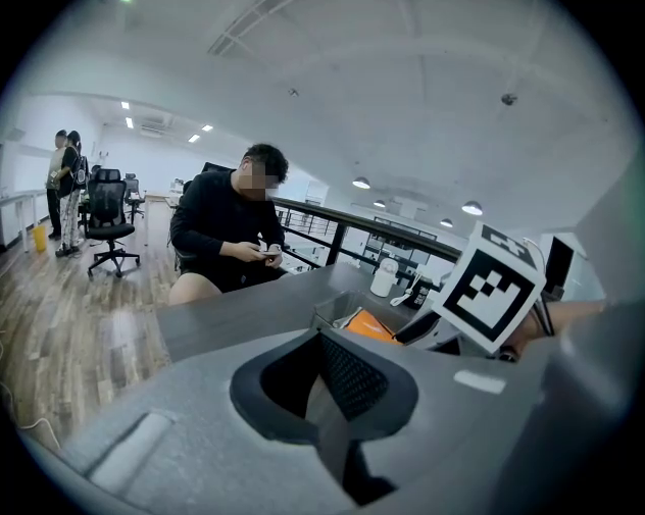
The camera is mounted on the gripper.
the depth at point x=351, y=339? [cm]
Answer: ~9.3 cm.
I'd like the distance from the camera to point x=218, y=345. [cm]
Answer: ~19.2 cm.
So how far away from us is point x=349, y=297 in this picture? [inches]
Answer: ~11.2 in.
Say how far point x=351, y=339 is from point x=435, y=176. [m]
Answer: ~5.010 m.
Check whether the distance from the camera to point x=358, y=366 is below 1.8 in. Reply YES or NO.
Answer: NO.
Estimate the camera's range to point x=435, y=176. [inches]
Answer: ~132.6 in.
